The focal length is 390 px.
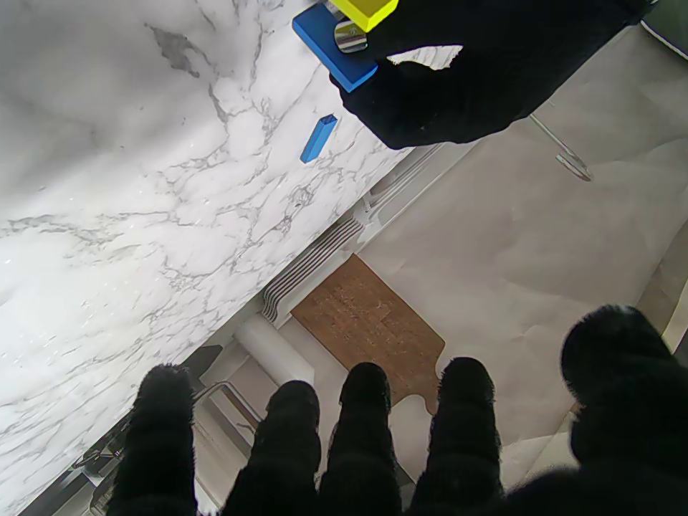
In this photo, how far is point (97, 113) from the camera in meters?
0.15

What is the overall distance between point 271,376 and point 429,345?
0.943 feet

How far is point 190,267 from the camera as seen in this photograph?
1.116 feet

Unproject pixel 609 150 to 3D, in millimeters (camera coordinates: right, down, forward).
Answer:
(613, -248, 891)

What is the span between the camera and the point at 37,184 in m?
0.15

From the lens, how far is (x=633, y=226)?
0.84m

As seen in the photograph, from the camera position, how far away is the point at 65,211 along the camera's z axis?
0.17m

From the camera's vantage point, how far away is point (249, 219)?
36.3 centimetres

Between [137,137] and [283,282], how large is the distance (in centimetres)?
55.1

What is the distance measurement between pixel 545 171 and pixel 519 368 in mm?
432

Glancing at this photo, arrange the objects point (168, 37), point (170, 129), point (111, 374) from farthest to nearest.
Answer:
point (111, 374)
point (170, 129)
point (168, 37)

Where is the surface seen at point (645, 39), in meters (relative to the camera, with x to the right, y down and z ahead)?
(0.776, -0.561, 0.991)

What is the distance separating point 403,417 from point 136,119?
63.1 centimetres

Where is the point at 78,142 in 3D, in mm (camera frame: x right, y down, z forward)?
(-102, -44, 153)

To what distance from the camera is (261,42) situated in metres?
0.19

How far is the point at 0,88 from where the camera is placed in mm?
116

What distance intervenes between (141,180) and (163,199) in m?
0.03

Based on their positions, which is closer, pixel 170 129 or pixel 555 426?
pixel 170 129

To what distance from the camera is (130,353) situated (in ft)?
1.27

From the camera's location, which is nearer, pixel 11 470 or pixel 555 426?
pixel 11 470

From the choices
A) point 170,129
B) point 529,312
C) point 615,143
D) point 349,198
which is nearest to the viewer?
point 170,129

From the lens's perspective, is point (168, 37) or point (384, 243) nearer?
point (168, 37)

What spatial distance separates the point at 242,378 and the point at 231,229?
40.8cm
